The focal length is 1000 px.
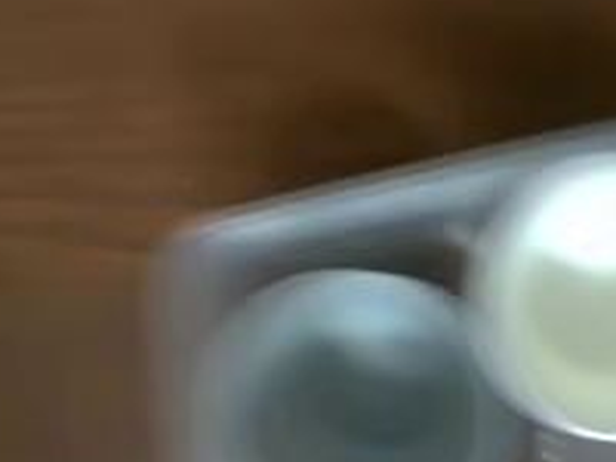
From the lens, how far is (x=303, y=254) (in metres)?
0.37

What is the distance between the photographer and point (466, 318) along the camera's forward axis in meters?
0.28

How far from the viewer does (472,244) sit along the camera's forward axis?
365mm

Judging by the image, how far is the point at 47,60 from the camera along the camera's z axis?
1.294 feet

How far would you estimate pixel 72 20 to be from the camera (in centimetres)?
39.5

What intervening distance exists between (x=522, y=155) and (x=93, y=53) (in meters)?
0.17

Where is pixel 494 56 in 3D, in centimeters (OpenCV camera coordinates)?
(7.1, -6.5, 37.1)

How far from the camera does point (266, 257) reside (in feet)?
1.24

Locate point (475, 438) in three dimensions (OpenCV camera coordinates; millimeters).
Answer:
(50, 62, 291)

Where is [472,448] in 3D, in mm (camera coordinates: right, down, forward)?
(49, 64, 291)

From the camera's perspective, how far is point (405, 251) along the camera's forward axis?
36.9cm

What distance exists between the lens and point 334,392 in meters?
0.29

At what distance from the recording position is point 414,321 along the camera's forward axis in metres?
0.29

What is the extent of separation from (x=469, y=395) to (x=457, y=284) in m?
0.08

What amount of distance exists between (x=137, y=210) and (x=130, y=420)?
77 millimetres
